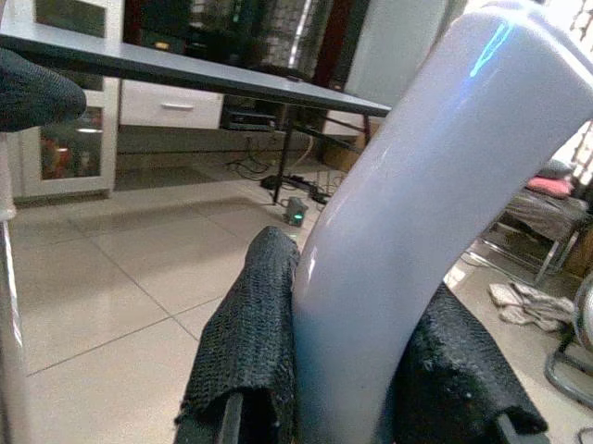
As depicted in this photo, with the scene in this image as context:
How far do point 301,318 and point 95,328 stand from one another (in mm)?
975

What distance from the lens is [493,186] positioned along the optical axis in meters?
0.060

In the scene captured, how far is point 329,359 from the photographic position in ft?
0.203

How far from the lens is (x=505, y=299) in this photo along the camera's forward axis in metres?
1.389

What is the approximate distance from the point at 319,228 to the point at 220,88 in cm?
82.0

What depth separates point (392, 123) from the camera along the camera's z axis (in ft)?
0.220

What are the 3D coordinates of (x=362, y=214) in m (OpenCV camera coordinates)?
(0.011, 0.000, 0.062)

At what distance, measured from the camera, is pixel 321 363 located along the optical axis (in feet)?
0.205

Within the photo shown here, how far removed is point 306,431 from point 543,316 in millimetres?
1566

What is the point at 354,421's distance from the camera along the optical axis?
63 millimetres

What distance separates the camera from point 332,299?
6.1cm

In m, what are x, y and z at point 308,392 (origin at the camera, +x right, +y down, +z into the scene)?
(0.002, 0.031, 0.065)

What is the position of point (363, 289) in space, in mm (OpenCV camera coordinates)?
(11, 12, 60)

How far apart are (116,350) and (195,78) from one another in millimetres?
622

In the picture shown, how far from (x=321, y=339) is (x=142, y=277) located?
3.696 ft

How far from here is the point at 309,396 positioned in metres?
0.065

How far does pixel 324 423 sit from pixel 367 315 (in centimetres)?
2.2

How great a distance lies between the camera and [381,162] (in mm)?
64
